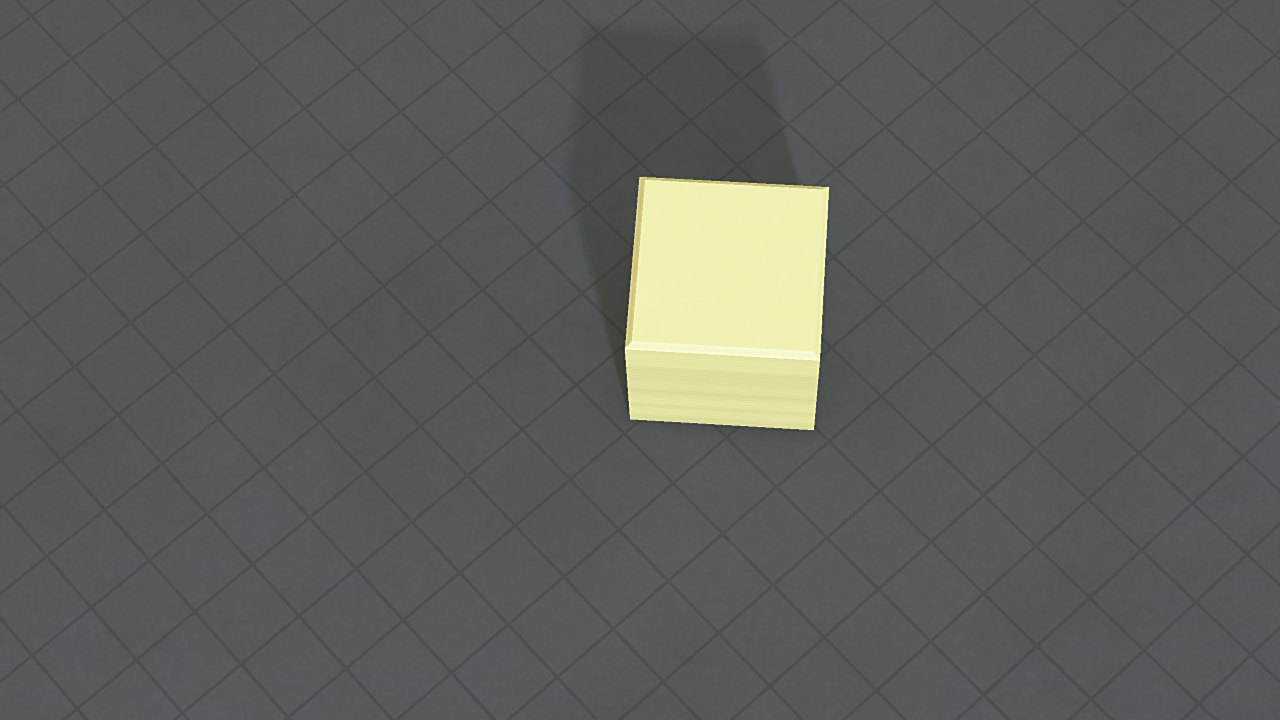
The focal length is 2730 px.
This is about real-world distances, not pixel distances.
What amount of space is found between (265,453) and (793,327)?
82mm

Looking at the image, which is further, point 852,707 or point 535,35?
point 535,35

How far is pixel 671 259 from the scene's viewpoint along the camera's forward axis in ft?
1.26

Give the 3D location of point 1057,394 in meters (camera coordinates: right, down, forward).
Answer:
(0.062, 0.005, 0.405)

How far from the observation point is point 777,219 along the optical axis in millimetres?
387

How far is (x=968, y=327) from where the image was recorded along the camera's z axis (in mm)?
409

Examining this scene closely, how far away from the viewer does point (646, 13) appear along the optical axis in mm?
433

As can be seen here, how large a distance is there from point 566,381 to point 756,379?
1.36 inches

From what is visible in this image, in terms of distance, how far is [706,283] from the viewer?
1.258 ft

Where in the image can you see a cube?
[726, 303]

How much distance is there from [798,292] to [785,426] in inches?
1.08

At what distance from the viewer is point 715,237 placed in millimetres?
386

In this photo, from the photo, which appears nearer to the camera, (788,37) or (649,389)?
(649,389)

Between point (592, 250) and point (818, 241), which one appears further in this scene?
point (592, 250)

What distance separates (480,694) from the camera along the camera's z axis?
388 mm

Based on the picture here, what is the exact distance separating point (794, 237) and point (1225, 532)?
7.6 centimetres

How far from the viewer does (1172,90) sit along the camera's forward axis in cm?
42.5

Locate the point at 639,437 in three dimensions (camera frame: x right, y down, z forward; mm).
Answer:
(0, 11, 403)
